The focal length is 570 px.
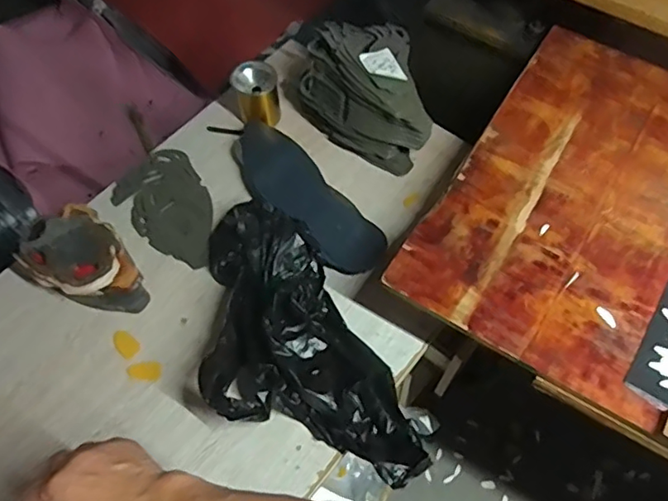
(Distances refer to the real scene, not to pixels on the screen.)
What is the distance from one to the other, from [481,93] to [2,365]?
2.859 ft

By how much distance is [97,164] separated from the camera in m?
1.773

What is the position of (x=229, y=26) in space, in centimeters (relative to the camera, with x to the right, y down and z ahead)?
(-30.8, -68.0, 178.9)

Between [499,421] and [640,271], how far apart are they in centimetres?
82.7

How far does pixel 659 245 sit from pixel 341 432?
1.626 feet

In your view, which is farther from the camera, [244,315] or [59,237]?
[59,237]

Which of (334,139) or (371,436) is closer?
(371,436)

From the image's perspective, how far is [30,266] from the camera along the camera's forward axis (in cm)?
84.5

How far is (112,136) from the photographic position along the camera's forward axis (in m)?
1.776

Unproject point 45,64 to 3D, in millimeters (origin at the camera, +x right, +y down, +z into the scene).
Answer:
(-855, -553, 1804)

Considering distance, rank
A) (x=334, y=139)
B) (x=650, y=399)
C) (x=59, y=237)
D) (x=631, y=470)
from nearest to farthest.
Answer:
1. (x=650, y=399)
2. (x=59, y=237)
3. (x=334, y=139)
4. (x=631, y=470)

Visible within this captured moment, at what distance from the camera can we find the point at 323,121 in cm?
100.2

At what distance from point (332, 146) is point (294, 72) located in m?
0.172

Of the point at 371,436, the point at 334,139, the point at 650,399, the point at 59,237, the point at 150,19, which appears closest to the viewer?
the point at 650,399

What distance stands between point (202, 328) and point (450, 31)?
0.667m

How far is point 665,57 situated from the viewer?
909mm

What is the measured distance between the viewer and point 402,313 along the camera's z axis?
0.850 meters

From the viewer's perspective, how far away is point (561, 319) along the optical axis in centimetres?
68.7

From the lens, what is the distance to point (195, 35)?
1797 millimetres

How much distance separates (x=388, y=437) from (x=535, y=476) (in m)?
0.921

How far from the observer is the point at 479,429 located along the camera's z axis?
1.436 m

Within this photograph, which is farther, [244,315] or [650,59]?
[650,59]

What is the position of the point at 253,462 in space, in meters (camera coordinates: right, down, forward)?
(-0.103, 0.281, 0.748)
